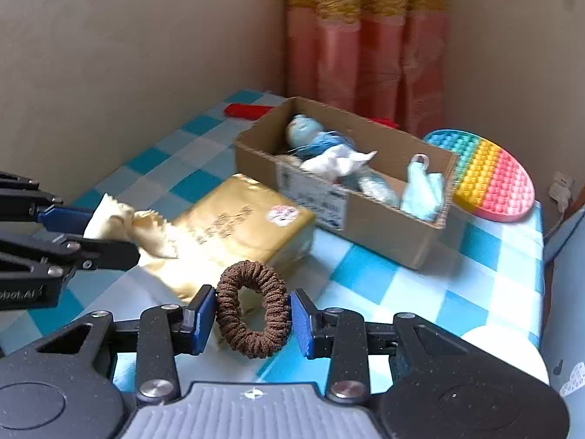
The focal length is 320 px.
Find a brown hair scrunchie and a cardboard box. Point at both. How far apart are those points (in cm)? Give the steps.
Brown hair scrunchie: pixel (258, 277), depth ≈ 14.5 cm
Cardboard box: pixel (386, 230), depth ≈ 28.1 cm
Offset across the image ≈ 12.0 cm
Depth offset = 28.1 - 14.5 = 13.6 cm
Distance = sqrt(offset across the image^2 + depth offset^2) = sqrt(12.0^2 + 13.6^2) = 18.1 cm
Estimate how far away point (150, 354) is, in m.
0.071
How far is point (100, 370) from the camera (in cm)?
6.6
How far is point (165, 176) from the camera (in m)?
0.415
